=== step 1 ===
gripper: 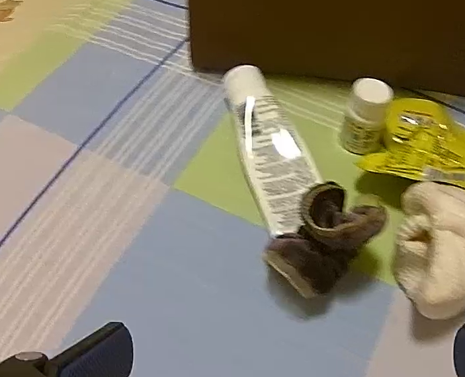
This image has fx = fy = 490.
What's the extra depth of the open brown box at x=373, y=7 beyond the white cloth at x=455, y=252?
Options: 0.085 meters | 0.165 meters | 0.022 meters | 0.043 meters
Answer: 0.085 meters
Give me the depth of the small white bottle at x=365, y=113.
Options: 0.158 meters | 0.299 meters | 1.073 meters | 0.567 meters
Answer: 0.299 meters
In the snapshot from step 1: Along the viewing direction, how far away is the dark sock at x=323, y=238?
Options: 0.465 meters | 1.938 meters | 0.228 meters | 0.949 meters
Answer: 0.228 meters
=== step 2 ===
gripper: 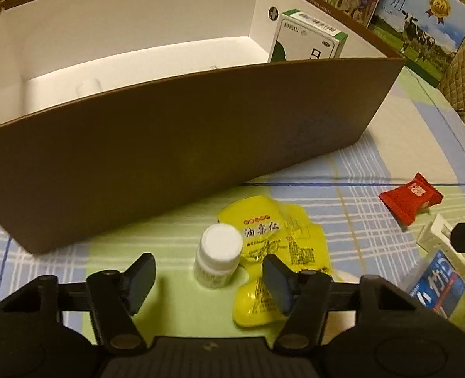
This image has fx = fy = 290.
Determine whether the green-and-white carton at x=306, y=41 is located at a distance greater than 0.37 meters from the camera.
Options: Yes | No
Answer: No
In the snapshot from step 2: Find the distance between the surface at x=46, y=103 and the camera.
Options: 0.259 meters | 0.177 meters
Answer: 0.259 meters
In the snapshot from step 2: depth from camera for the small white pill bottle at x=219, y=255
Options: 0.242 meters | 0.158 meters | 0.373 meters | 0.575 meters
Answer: 0.158 meters
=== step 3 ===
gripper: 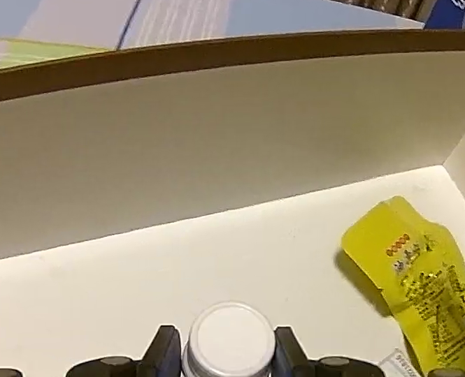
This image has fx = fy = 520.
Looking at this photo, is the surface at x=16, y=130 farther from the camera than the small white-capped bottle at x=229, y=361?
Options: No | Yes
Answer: Yes
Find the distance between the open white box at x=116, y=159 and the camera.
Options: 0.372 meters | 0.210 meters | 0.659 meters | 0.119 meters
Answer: 0.210 meters
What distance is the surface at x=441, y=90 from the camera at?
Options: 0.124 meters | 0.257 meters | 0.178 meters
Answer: 0.257 meters
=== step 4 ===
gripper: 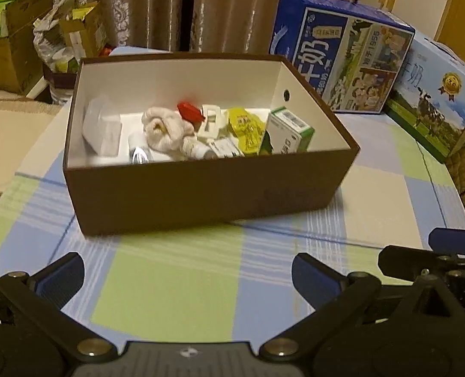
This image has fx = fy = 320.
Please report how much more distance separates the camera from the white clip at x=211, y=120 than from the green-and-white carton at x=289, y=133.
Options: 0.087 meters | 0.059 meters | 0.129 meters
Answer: 0.129 meters
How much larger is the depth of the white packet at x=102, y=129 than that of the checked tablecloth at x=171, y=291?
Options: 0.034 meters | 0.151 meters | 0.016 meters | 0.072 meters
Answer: 0.151 meters
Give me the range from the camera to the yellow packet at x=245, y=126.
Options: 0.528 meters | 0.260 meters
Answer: 0.528 meters
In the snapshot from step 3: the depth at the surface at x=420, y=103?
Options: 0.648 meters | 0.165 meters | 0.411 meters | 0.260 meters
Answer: 0.260 meters
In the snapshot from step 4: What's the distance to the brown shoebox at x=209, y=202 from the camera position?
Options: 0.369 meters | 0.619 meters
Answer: 0.369 meters
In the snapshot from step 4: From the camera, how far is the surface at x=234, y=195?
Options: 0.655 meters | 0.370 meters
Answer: 0.370 meters
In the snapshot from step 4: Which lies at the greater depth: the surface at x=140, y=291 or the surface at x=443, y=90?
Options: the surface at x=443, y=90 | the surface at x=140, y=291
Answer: the surface at x=443, y=90
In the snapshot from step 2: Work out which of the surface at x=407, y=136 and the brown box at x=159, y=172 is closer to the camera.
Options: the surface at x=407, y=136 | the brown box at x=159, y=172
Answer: the brown box at x=159, y=172
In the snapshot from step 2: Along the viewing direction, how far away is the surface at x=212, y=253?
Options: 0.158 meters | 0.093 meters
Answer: 0.158 meters
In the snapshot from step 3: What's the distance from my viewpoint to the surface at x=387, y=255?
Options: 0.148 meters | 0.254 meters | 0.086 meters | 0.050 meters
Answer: 0.254 meters
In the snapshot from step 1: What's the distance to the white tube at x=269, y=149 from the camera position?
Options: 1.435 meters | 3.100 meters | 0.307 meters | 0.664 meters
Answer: 0.307 meters
